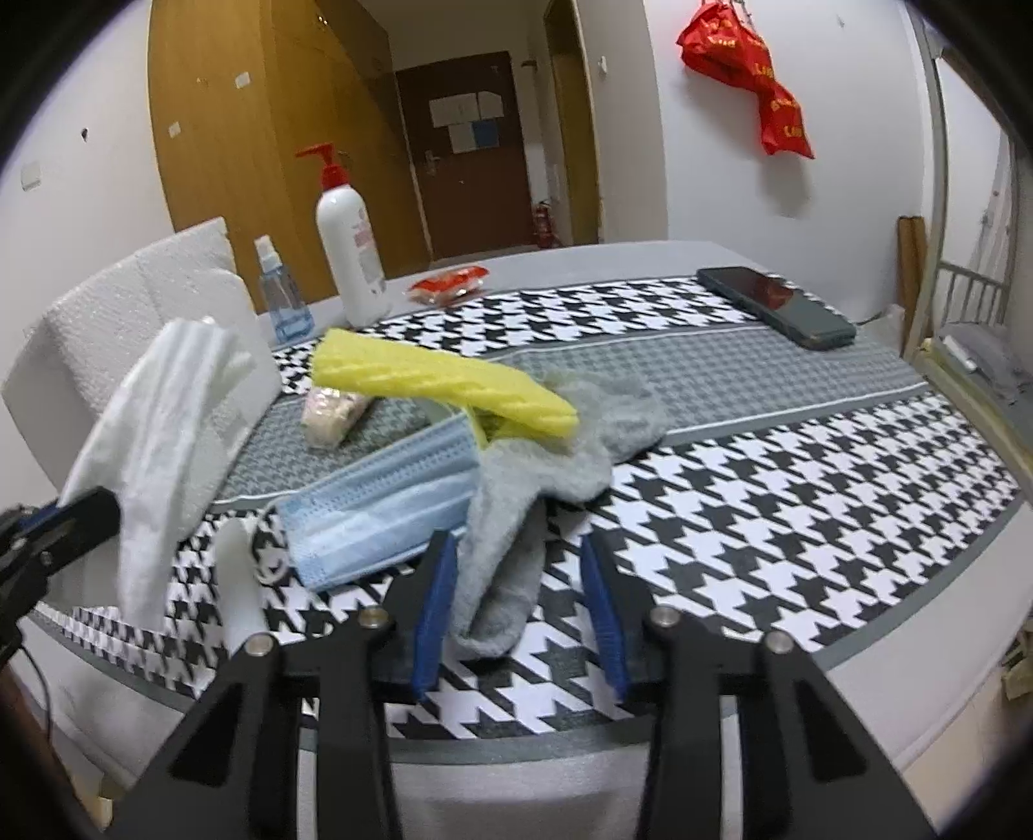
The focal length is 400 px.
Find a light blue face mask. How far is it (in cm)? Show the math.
Location: (371, 514)
Opposite edges: (364, 458), (411, 557)
Span in the image = sqrt((411 - 364)^2 + (557 - 458)^2) = 110 px
Actual span ≈ 4.3 cm
Distance from the camera = focal length * actual span / span in the image = 400 * 4.3 / 110 = 15.6 cm
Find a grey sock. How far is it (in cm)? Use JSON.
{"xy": [622, 418], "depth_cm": 18.4}
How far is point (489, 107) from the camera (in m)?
2.643
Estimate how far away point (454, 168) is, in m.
3.019
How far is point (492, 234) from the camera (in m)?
3.477
